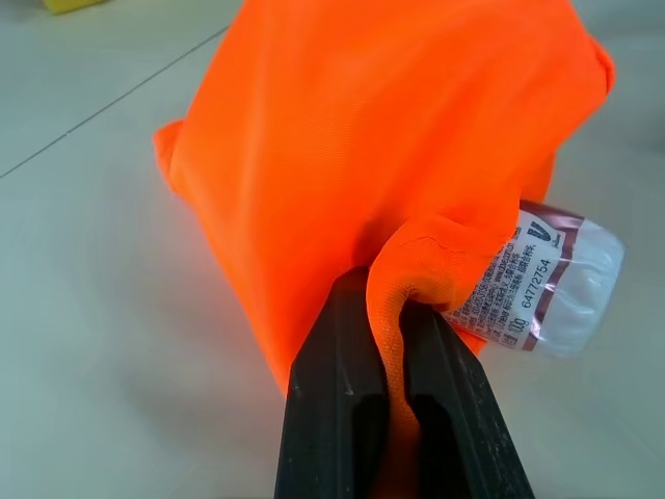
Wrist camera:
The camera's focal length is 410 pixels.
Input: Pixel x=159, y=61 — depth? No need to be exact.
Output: 22 centimeters
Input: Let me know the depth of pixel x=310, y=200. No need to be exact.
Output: 9 centimeters
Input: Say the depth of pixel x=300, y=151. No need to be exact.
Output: 9 centimeters
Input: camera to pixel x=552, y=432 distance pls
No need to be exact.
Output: 10 centimeters
